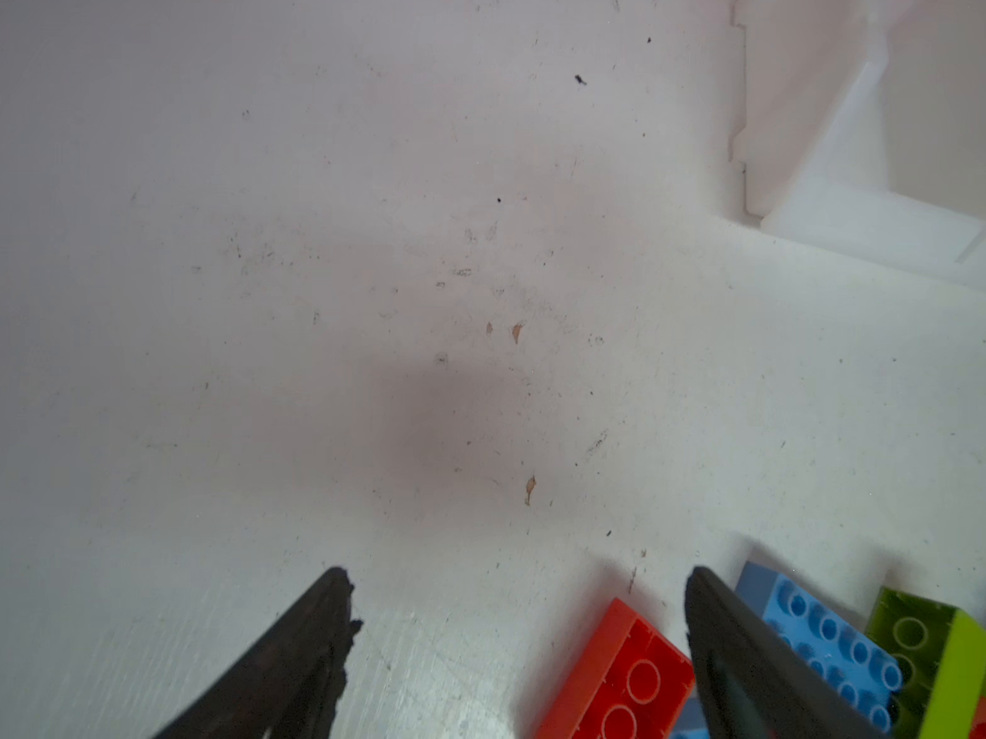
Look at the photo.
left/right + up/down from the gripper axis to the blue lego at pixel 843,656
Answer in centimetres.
right: 13.5cm; down: 9.3cm

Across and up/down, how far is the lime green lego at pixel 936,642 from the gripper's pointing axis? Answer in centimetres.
right: 17.8cm; down: 9.4cm

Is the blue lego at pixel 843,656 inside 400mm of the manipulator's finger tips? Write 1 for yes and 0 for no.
1

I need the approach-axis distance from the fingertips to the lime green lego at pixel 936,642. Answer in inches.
around 1.8in

